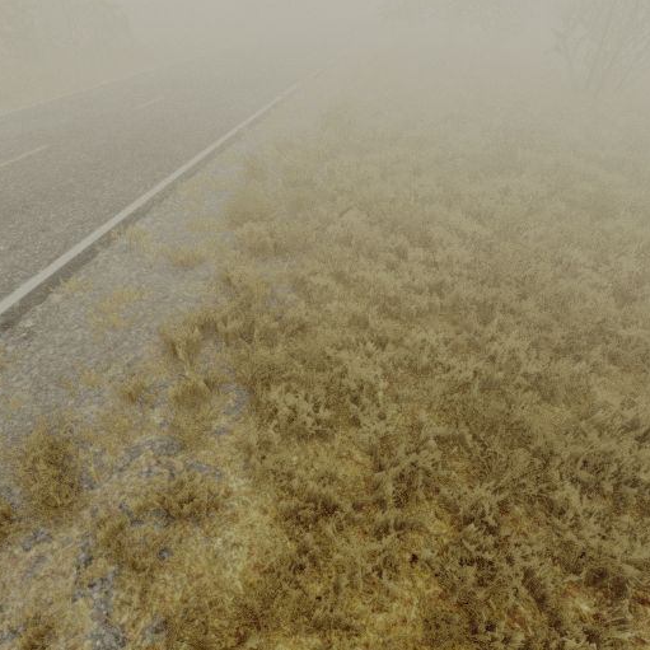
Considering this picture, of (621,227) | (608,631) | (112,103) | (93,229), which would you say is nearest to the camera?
(608,631)

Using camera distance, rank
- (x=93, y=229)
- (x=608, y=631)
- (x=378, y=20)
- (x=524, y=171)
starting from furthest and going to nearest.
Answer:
(x=378, y=20)
(x=524, y=171)
(x=93, y=229)
(x=608, y=631)

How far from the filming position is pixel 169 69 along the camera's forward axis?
18.8 metres

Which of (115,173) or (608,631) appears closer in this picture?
(608,631)

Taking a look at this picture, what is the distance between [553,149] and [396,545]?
12.1 m

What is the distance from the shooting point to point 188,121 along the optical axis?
1215 cm

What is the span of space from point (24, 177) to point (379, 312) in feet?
25.9

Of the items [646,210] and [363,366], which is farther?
[646,210]

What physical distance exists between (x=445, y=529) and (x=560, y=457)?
4.09 ft

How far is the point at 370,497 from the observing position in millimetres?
3690

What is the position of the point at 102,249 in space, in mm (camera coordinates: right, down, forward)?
(-3767, -1258, 6623)

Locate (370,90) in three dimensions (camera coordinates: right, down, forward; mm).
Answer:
(1844, -9812, 17509)

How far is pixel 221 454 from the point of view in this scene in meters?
4.03

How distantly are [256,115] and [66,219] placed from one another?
849 centimetres

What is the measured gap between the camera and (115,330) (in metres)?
5.22

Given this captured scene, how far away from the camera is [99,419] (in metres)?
4.09

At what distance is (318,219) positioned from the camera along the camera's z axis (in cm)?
801

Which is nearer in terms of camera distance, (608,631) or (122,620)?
(122,620)

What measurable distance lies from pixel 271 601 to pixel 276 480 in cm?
92

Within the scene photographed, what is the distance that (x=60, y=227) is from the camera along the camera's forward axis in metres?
6.81

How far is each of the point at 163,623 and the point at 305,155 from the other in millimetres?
9877
